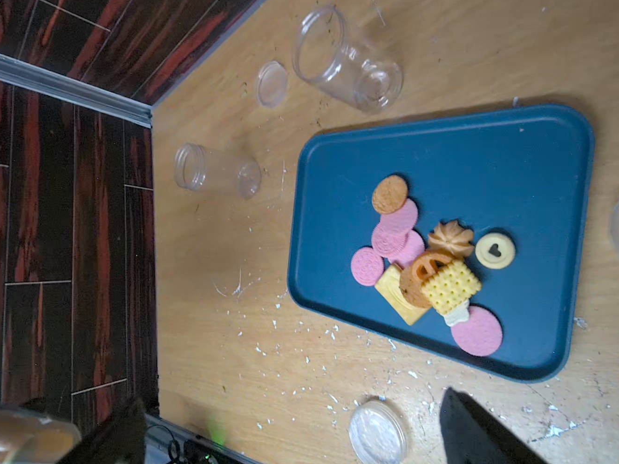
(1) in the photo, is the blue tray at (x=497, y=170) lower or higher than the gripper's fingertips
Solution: higher
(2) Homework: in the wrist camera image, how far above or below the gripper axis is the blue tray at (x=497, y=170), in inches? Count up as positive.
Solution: +0.3
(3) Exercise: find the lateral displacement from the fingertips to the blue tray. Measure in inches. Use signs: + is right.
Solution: +7.4
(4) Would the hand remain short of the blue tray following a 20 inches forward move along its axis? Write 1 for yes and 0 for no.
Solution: 0
